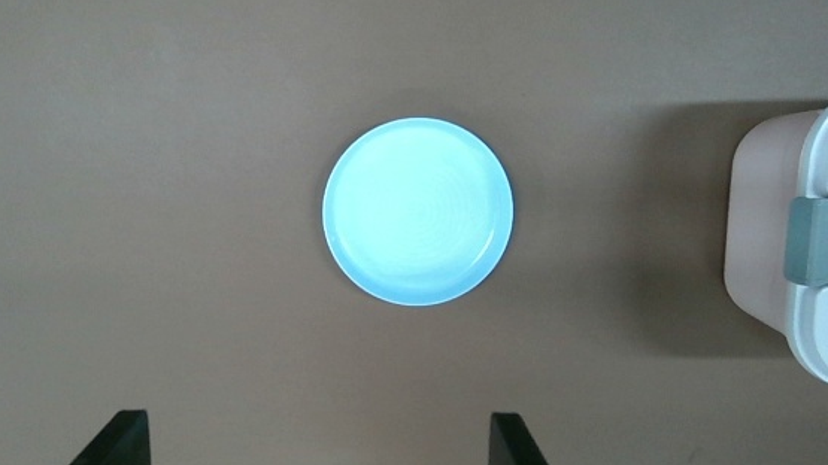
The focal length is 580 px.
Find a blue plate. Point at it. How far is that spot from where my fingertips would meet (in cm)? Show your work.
Where the fingertips would meet: at (319, 445), depth ≈ 16.4 cm
Blue plate: at (418, 197), depth ≈ 57.7 cm
Forward = object depth - fingertip depth = 57.7 - 16.4 = 41.3 cm
Right of the fingertips ≈ 7.3 cm
Down from the fingertips ≈ -9.2 cm
Total distance = sqrt(forward^2 + right^2 + down^2) = sqrt(41.3^2 + 7.3^2 + (-9.2)^2) = 42.9 cm
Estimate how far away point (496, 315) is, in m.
0.598
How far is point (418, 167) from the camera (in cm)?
57.2
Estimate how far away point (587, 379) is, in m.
0.604
